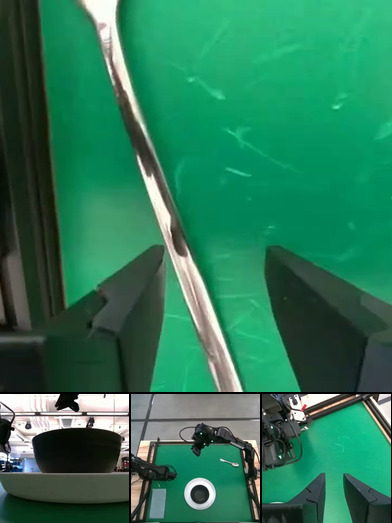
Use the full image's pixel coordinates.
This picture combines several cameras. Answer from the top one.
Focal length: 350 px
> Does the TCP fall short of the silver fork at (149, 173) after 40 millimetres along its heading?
Nope.
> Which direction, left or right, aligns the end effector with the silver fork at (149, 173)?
Left.
